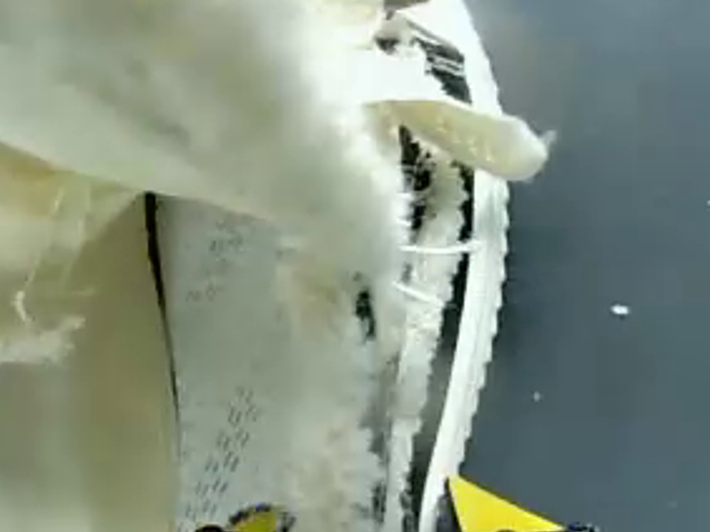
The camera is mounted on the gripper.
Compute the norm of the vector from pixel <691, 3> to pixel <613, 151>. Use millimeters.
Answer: 66 millimeters
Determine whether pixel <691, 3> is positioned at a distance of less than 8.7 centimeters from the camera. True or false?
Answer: false
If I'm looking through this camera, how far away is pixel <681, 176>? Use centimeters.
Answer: 12.6 centimeters
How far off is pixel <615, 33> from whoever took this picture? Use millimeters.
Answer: 133 millimeters
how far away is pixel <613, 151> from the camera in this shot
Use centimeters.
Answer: 12.9 centimeters
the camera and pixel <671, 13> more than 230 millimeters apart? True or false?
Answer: false
